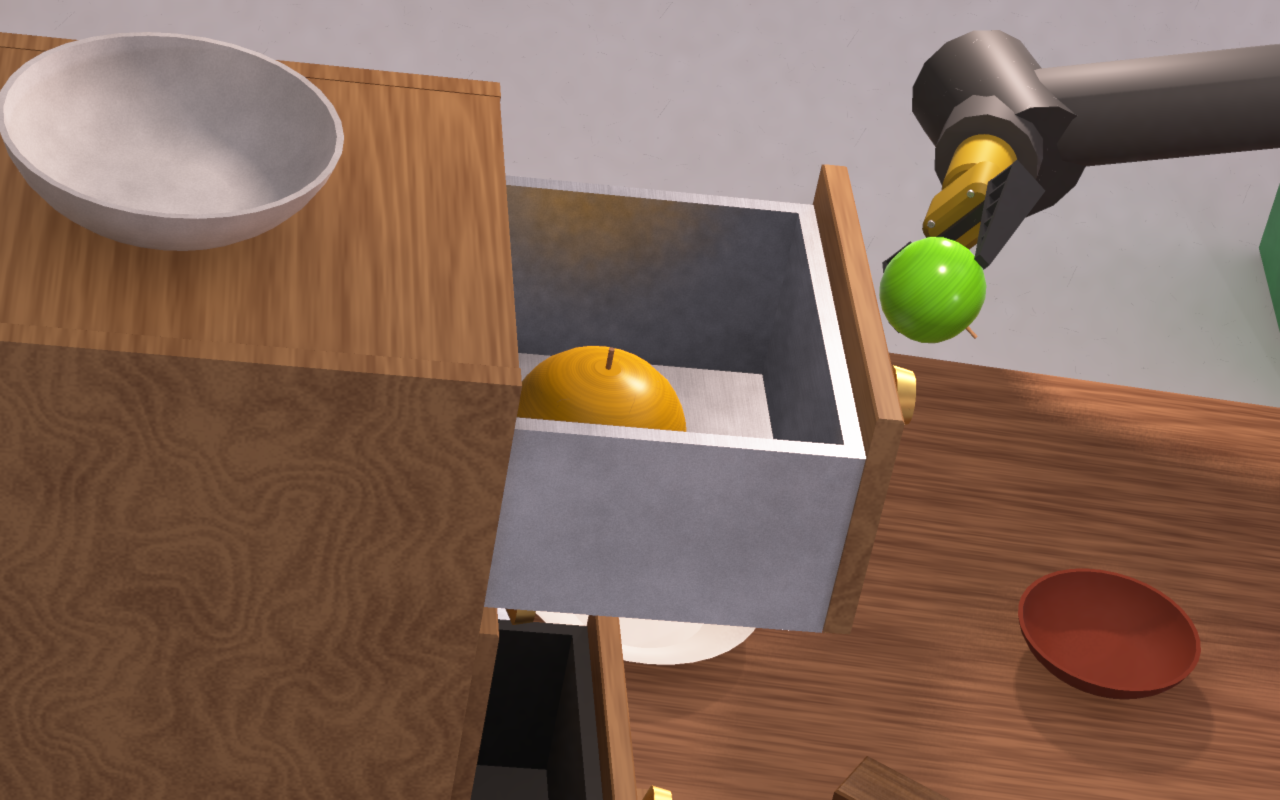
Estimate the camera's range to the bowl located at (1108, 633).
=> 2.13 m
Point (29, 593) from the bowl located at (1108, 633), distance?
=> 0.94 m
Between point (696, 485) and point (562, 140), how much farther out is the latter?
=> 2.41 m
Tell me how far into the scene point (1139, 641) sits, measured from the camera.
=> 2.12 m
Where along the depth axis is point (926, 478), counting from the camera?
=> 2.24 m
